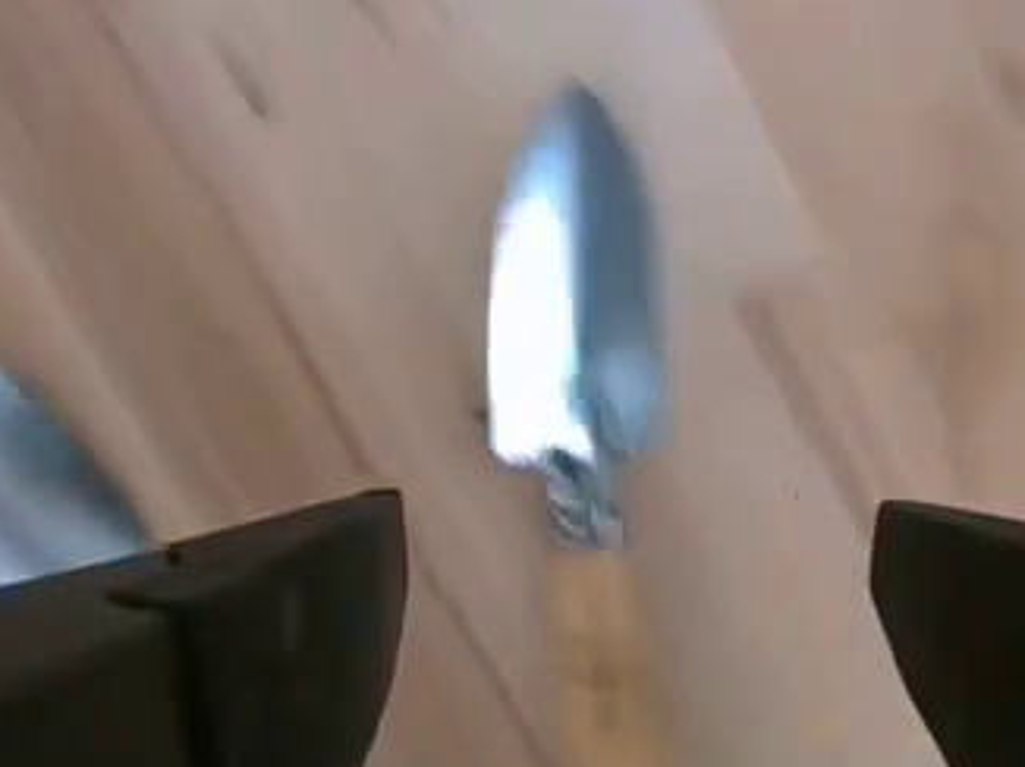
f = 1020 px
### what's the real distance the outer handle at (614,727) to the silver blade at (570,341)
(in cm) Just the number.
7.8

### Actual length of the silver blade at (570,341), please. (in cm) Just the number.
7.4

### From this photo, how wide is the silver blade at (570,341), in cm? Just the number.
3.1

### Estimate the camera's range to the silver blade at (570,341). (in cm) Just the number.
18.7

